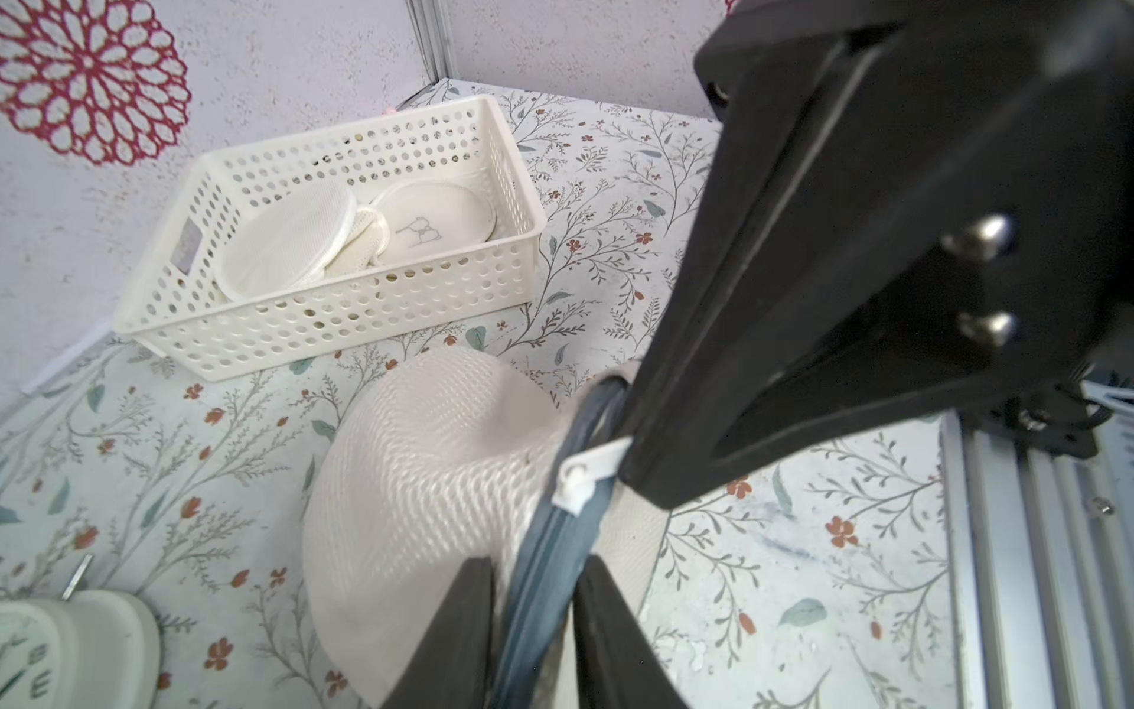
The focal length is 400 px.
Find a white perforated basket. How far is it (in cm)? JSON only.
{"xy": [450, 141], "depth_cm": 49.3}
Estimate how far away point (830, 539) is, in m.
0.25
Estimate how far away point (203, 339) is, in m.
0.32
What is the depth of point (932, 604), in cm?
23.2
